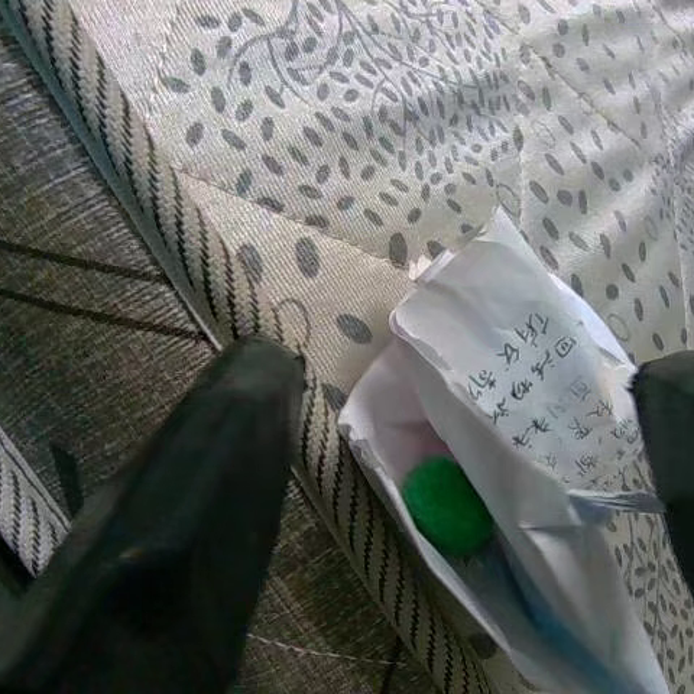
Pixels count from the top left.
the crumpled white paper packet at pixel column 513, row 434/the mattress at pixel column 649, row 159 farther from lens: mattress
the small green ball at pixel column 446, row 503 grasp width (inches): 0.5
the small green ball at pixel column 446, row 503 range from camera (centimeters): 10.2
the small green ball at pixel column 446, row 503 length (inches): 0.7
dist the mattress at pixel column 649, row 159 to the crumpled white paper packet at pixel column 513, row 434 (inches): 6.1
